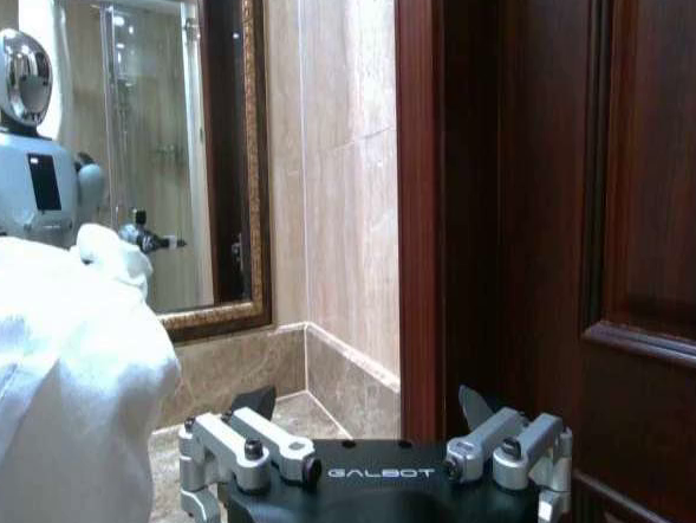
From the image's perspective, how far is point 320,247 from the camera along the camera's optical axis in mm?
820

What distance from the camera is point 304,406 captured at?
2.695ft

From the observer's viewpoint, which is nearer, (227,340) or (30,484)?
(30,484)

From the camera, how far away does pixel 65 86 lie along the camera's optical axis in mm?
2089

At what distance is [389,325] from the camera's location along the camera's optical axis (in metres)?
0.608

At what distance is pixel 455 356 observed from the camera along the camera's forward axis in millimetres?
503

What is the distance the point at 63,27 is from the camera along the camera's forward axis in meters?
2.012

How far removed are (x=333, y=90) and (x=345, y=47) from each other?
0.208 feet

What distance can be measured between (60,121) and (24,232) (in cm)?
114.6

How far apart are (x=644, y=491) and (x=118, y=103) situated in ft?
8.839

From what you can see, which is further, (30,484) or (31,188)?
(31,188)

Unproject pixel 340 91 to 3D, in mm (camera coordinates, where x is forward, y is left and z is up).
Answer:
(721, 12, 237)

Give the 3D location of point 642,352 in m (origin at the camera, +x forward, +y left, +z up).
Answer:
(0.383, -0.297, -0.068)

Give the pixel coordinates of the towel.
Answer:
[50, 370]

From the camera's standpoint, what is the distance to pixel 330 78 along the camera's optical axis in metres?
0.758

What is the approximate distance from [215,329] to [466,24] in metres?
0.609

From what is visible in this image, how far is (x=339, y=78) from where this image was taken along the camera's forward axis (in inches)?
28.56

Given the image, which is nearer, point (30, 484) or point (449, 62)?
point (30, 484)
